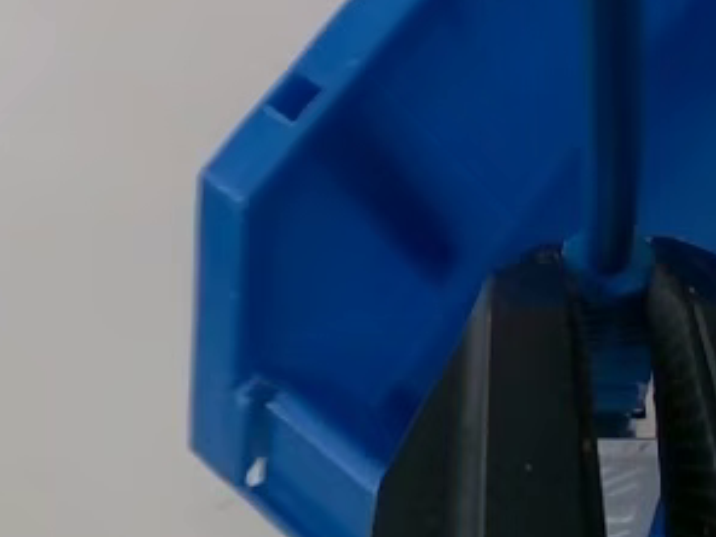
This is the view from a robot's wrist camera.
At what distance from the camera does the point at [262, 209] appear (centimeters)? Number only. 15.0
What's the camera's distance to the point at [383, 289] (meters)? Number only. 0.184
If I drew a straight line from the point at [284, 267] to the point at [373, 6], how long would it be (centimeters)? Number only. 4.5
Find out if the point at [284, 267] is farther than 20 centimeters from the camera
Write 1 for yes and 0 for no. 0
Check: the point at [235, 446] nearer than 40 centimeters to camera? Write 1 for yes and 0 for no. 1
